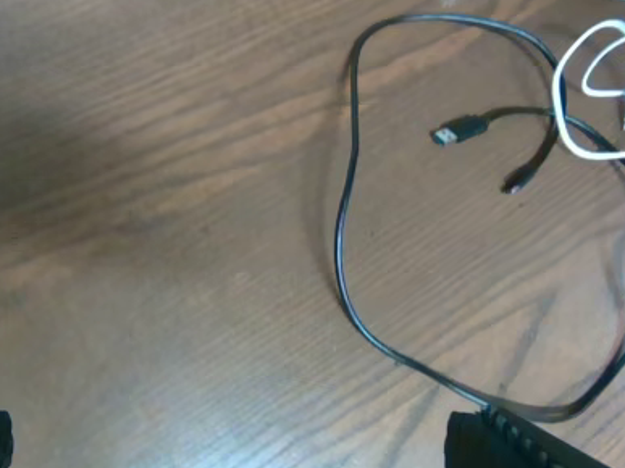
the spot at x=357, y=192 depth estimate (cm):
37
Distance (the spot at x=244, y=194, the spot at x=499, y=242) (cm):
18
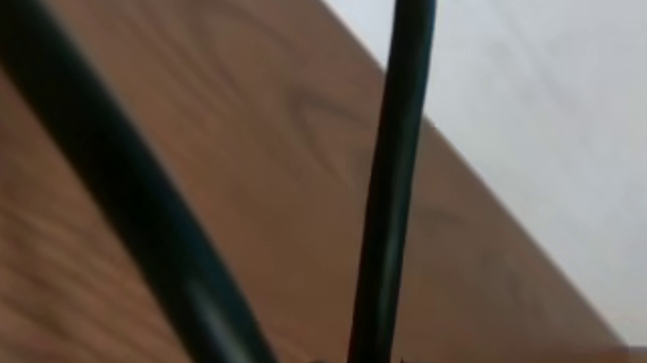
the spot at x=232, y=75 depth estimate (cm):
49
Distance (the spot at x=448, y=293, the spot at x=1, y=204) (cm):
46
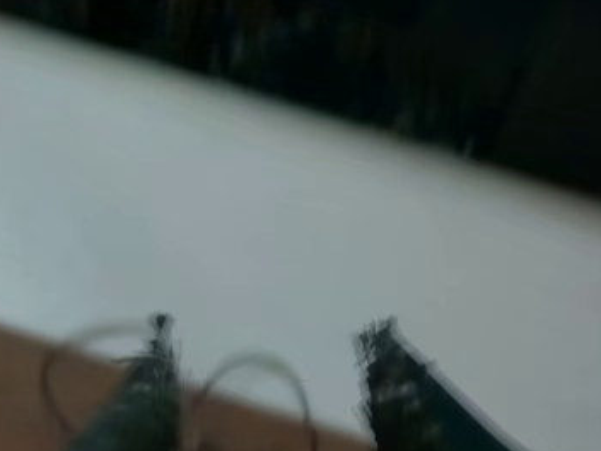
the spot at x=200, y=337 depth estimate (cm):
72
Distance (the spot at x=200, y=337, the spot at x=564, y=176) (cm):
49
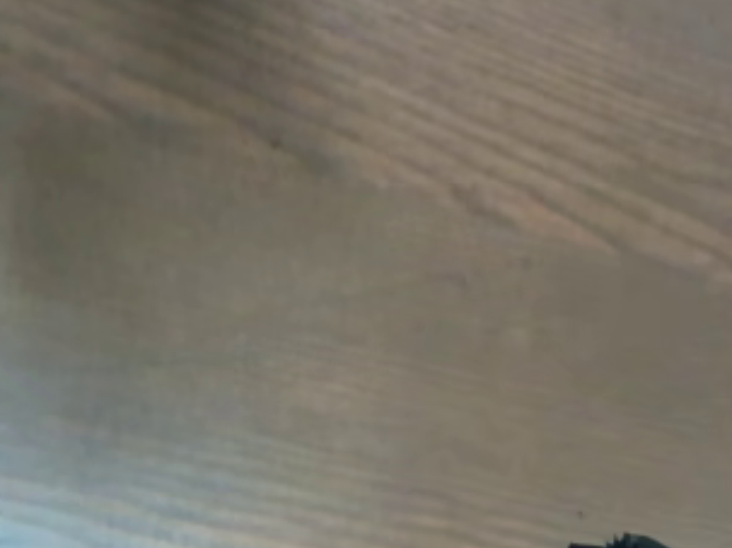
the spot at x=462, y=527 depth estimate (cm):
38
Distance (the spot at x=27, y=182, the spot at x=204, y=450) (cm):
14
